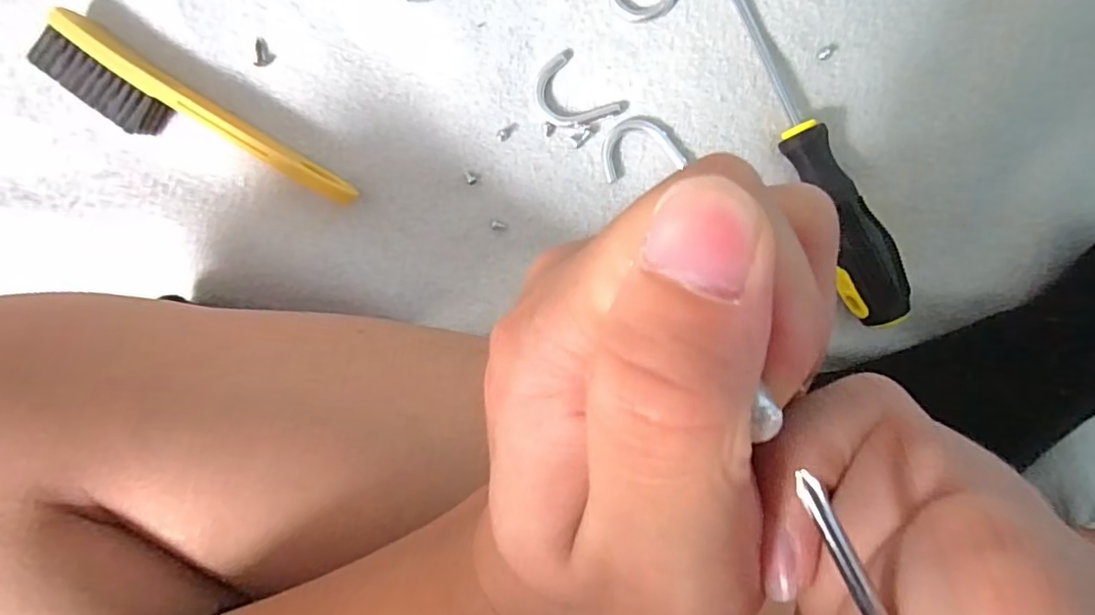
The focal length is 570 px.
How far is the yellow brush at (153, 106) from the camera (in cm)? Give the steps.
Edges: (49, 13), (349, 202)
Real span across the line of sight ≈ 18.0 cm
Span in the image = √((349 - 49)² + (202 - 13)²) = 355 px
Distance = focal length · real span / span in the image = 570 · 18.0 / 355 = 28.9 cm
